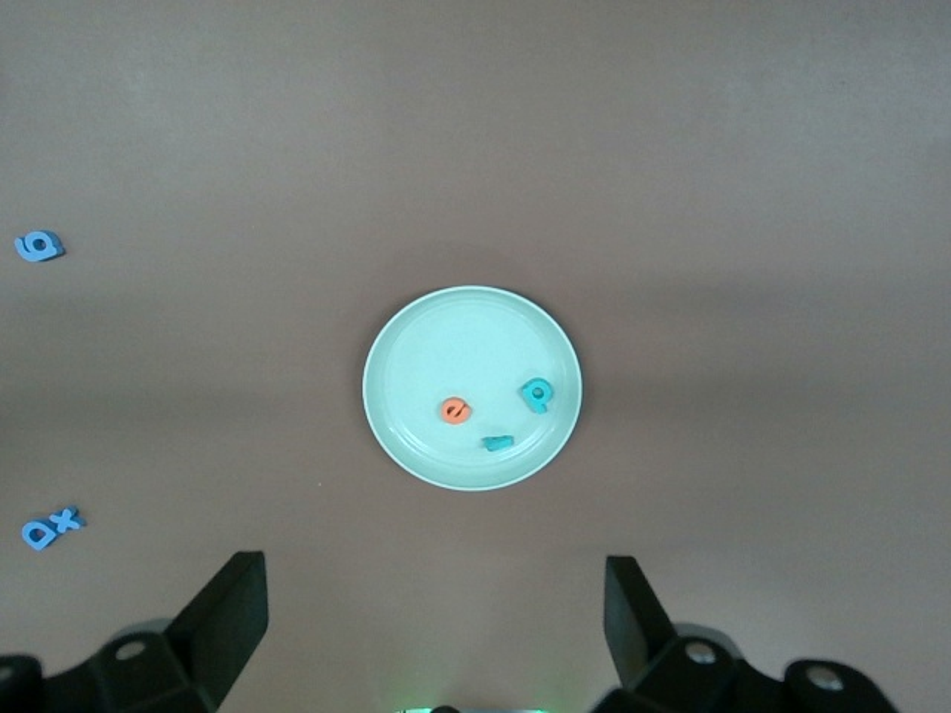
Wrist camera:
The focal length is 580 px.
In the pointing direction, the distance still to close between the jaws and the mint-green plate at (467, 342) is 37.2 cm.
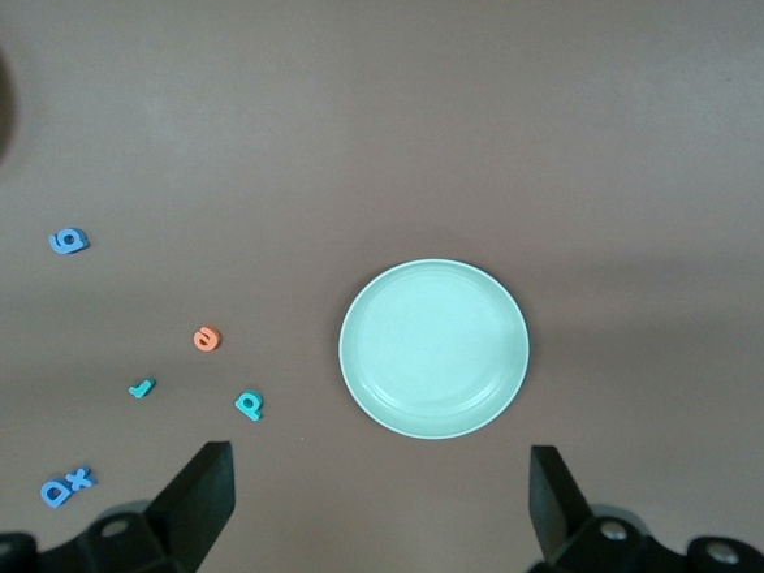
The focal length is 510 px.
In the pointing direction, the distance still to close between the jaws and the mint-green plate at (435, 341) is 37.9 cm.
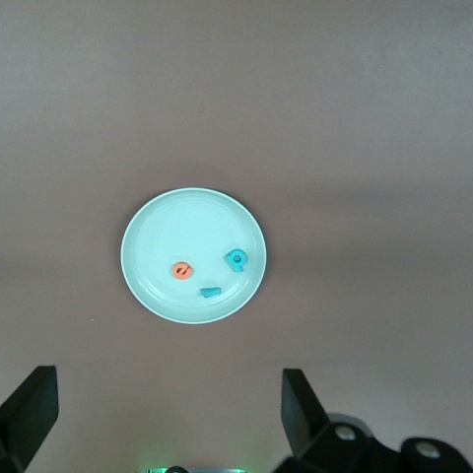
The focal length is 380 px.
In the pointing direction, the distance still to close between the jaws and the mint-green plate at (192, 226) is 37.1 cm.
